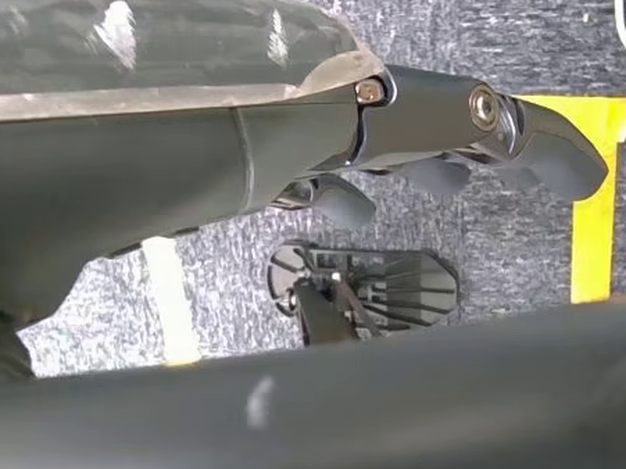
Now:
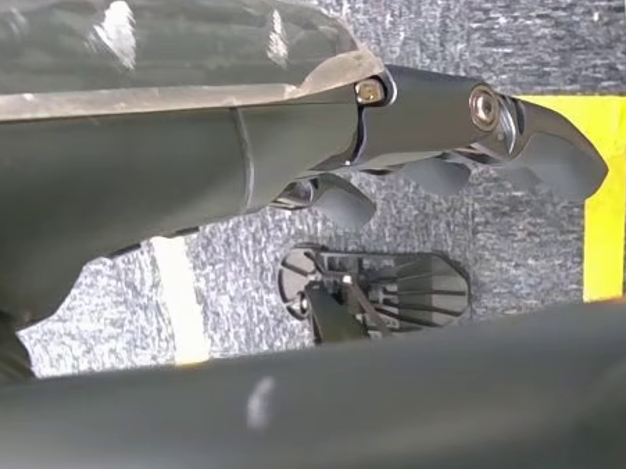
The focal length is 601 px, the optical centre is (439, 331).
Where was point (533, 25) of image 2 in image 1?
[524, 26]
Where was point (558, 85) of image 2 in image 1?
[548, 85]
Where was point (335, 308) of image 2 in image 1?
[323, 305]
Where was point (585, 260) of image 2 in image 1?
[573, 259]
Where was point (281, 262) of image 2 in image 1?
[270, 259]
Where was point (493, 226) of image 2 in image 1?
[482, 225]
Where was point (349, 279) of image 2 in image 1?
[337, 276]
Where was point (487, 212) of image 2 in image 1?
[477, 211]
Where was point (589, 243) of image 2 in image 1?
[577, 243]
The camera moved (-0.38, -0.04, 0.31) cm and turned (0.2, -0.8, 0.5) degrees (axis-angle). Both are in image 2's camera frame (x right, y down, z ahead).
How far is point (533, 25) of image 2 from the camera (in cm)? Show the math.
Same point in image 1: (524, 26)
Lens distortion: small
Without the rotation = (524, 26) rotated by (-0.2, 0.8, -0.5) degrees = (530, 27)
Disparity in x = 530 − 533 = -3 px, too small to triangulate
Depth by eye ≈ 64.5 cm
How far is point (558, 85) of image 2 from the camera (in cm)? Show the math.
Same point in image 1: (548, 85)
Lens distortion: small
Without the rotation = (548, 85) rotated by (-0.2, 0.8, -0.5) degrees = (554, 86)
Disparity in x = 554 − 558 = -4 px, too small to triangulate
Depth by eye ≈ 66.9 cm
